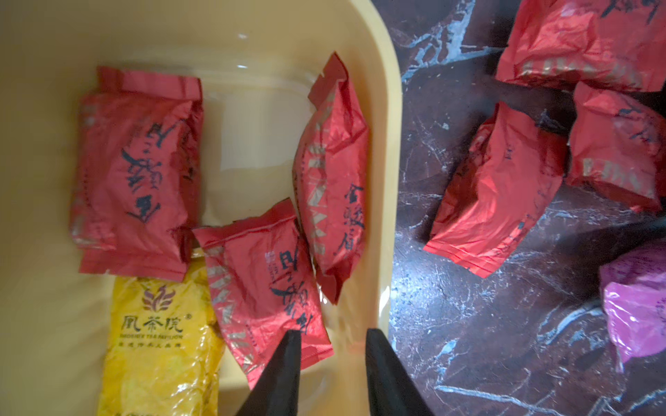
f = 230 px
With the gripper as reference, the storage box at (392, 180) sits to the right.
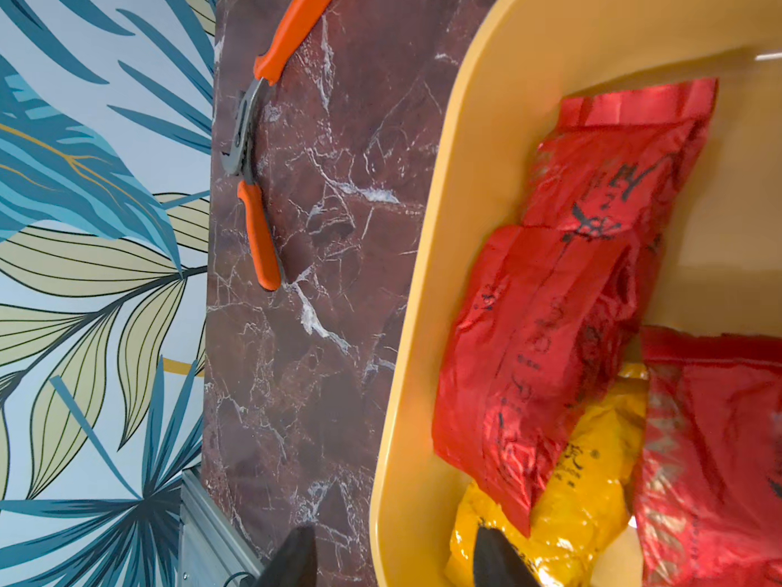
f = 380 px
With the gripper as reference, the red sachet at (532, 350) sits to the right.
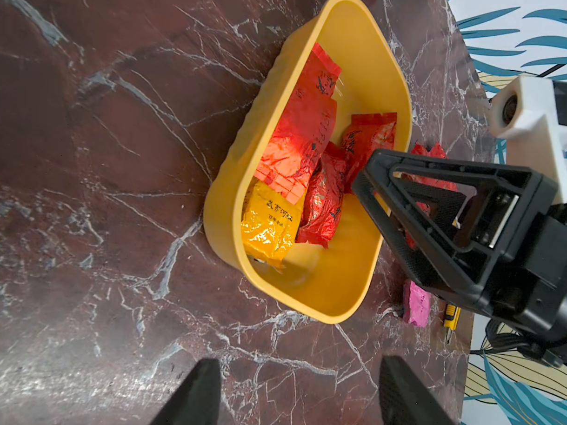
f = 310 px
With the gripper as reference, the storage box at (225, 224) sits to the left.
